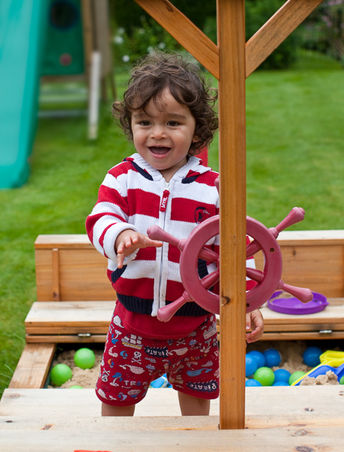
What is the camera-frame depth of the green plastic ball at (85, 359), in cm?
248.2
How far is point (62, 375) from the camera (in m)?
2.383
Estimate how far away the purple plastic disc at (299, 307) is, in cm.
252.5
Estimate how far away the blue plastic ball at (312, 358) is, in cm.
256.4
